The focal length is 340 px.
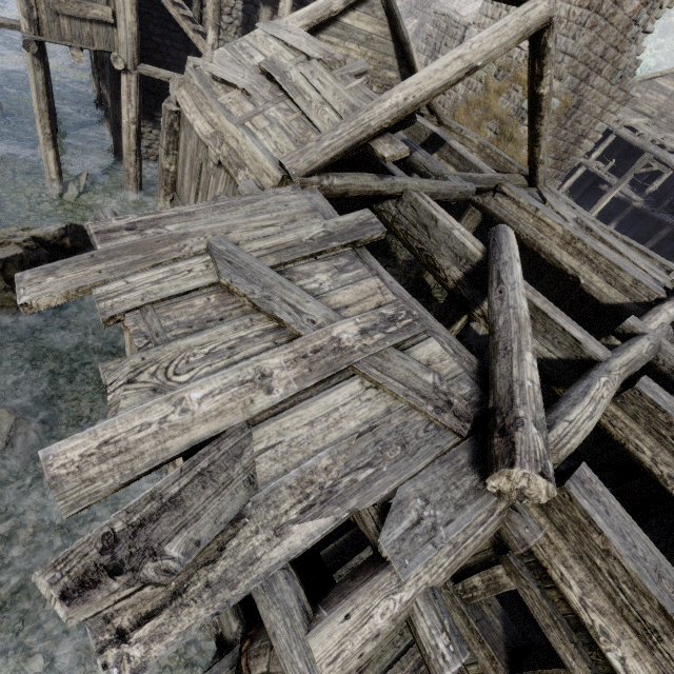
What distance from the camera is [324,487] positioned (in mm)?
2529

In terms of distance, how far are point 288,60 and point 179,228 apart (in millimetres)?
4932

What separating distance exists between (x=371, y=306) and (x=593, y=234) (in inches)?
315

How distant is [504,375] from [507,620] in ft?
10.8

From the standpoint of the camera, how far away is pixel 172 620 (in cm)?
196

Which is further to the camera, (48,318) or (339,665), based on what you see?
(48,318)

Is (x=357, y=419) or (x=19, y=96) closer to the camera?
(x=357, y=419)

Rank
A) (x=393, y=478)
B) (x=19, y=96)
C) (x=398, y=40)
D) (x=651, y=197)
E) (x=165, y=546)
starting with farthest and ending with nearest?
(x=651, y=197) → (x=19, y=96) → (x=398, y=40) → (x=393, y=478) → (x=165, y=546)

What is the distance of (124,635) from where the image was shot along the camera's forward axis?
6.19ft

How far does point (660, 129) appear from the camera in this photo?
21.5 meters

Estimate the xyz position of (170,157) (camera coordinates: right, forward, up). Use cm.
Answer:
(-409, 826, 440)

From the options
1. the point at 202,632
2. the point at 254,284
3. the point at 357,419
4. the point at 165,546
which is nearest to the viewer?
the point at 165,546

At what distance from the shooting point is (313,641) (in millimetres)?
2021

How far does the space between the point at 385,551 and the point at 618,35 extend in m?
20.1

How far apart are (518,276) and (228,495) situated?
167 inches

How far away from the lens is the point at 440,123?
1212cm

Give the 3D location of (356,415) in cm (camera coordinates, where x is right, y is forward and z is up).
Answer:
(17, 292, -68)

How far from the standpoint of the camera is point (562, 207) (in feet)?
30.9

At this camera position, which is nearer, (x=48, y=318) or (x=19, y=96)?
(x=48, y=318)

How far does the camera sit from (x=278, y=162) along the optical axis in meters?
5.23

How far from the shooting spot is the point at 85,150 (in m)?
14.1

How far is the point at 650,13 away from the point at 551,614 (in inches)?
939

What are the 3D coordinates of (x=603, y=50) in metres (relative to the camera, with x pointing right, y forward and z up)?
(10.58, 13.35, 11.37)
